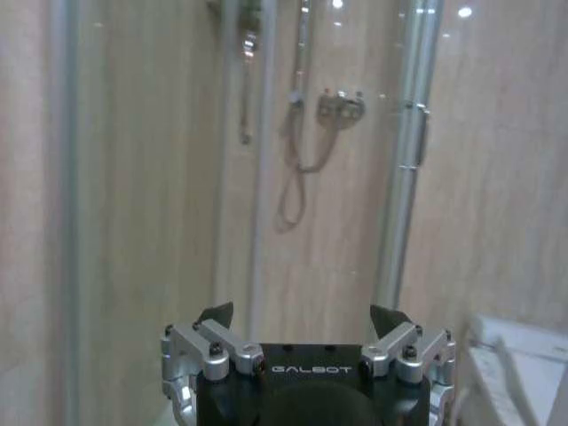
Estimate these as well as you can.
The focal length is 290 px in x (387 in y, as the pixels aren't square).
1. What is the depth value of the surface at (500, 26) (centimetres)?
That's 118.0 centimetres.
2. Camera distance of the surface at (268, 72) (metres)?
Around 1.336 metres.
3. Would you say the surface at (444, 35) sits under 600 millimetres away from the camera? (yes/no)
no
